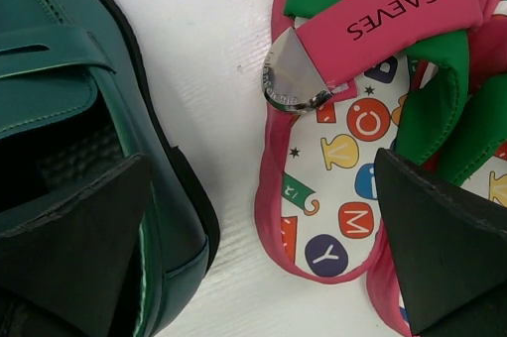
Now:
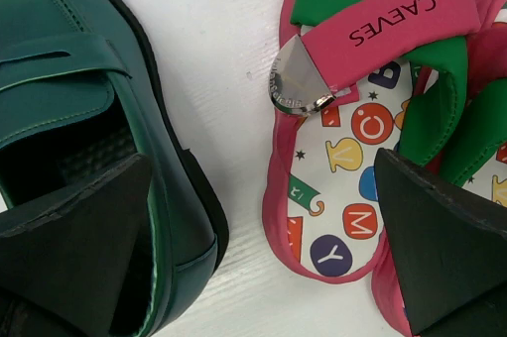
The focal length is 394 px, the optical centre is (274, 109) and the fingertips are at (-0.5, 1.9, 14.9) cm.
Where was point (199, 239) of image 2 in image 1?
[190, 242]
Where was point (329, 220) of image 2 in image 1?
[325, 219]
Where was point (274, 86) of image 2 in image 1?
[267, 82]
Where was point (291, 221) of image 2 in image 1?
[285, 221]
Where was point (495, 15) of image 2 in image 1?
[494, 7]
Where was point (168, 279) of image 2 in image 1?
[158, 286]
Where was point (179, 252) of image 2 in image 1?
[169, 257]
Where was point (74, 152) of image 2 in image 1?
[55, 151]
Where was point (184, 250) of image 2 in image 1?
[174, 255]
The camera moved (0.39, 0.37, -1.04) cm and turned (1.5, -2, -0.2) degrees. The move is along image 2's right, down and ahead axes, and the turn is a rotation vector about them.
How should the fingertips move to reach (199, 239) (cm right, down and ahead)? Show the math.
Same point in image 1: (190, 242)
Lens distortion: small
Without the rotation = (190, 242) rotated by (-1.5, 2, 0.2) degrees = (203, 252)
Parallax in y = 252 - 239 = 13 px
Pixels from centre = 252 - 109 = 143 px
Depth = (focal length * move down - pixels from centre * move ahead) / parallax = (394 * 0.37 - 143 * (-1.04)) / 13 = (145.78 - (-148.72)) / 13 = 294.5 / 13 = 22.7 cm
Right of the camera = (x - centre x) * depth / focal length = (199 - 274) * 22.7 / 394 = -4.3 cm
Down from the camera = (y - centre y) * depth / focal length = (239 - 109) * 22.7 / 394 = 7.5 cm
From the fingertips = (right, down, depth) - fingertips = (-4.3, 7.5, 22.7) - (-0.5, 1.9, 14.9) = (-3.8, 5.6, 7.8) cm
Between the fingers? no
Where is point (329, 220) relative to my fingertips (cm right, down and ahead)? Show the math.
Same point in image 1: (325, 219)
Lens distortion: small
Without the rotation = (325, 219) rotated by (-1.5, 2, 0.2) degrees = (339, 231)
Parallax in y = 231 - 220 = 11 px
Pixels from centre = 231 - 109 = 122 px
Depth = (focal length * move down - pixels from centre * move ahead) / parallax = (394 * 0.37 - 122 * (-1.04)) / 11 = (145.78 - (-126.88)) / 11 = 272.66 / 11 = 24.8 cm
Right of the camera = (x - centre x) * depth / focal length = (329 - 274) * 24.8 / 394 = 3.5 cm
Down from the camera = (y - centre y) * depth / focal length = (220 - 109) * 24.8 / 394 = 7.0 cm
From the fingertips = (right, down, depth) - fingertips = (3.5, 7.0, 24.8) - (-0.5, 1.9, 14.9) = (4.0, 5.1, 9.9) cm
Between the fingers? no
